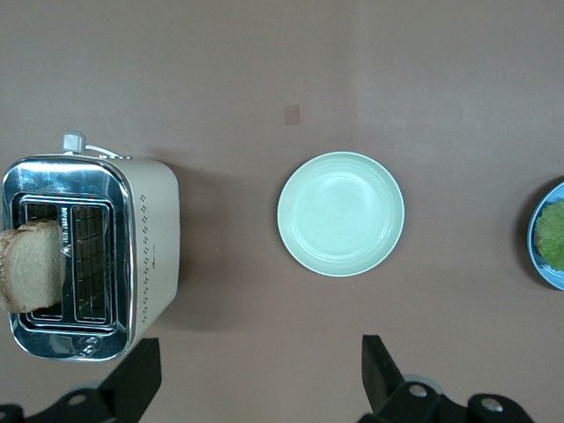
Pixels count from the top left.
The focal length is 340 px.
1. Along the gripper's axis, how far is the mint-green plate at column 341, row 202 ahead of the jaws? Answer in a sentence.
Looking down the gripper's axis, the fingertips are behind the mint-green plate by 15.5 in.
2. Gripper vs the mint-green plate in the camera picture: move up or move down to point straight at it? Answer in a sentence.
From the wrist cam's viewpoint, getting the tool on the mint-green plate means going up.
3. Is the separation between the bread and the tool tip below 26 in? Write 1 for yes and 0 for no.
1
4. lateral/vertical alignment correction for the toaster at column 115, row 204
Answer in a sentence.
The planar move that aligns the end effector with the toaster is 7.1 in left and 2.1 in up.
5. Determine the left-right offset of the mint-green plate from the fingertips. Answer in a sentence.
The side offset from the fingertips to the mint-green plate works out to 4.0 in right.
